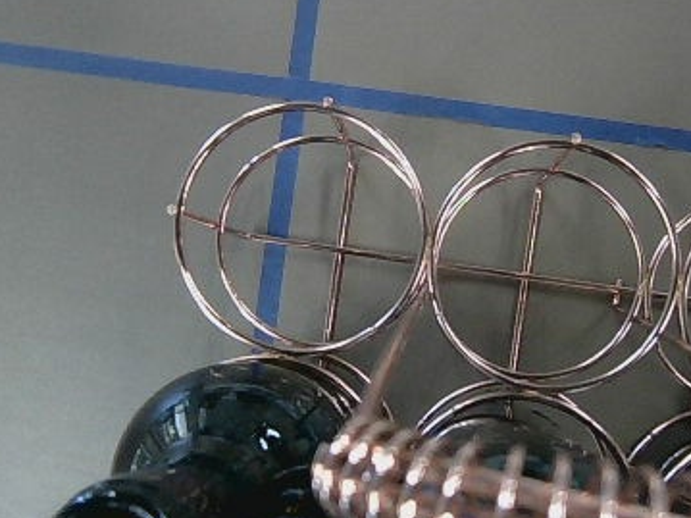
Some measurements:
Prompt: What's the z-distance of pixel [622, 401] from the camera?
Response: I'd estimate 40.0 centimeters.

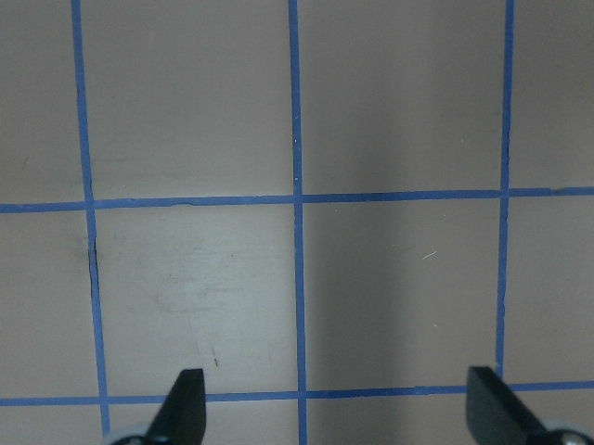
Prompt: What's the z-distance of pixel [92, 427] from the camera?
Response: I'd estimate 52.3 centimeters.

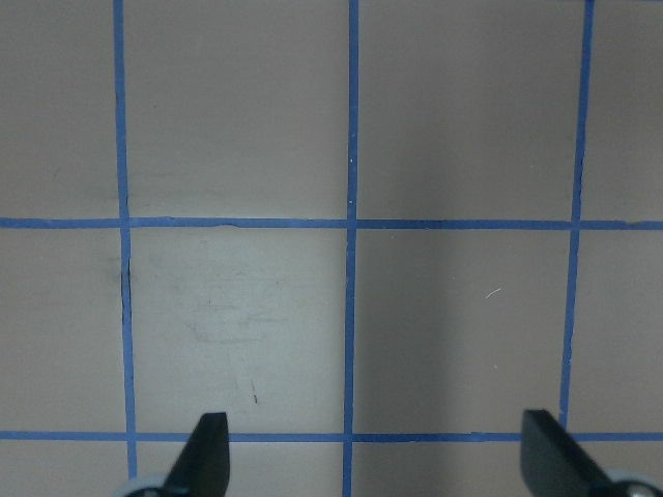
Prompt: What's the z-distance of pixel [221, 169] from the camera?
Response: I'd estimate 50.5 centimeters.

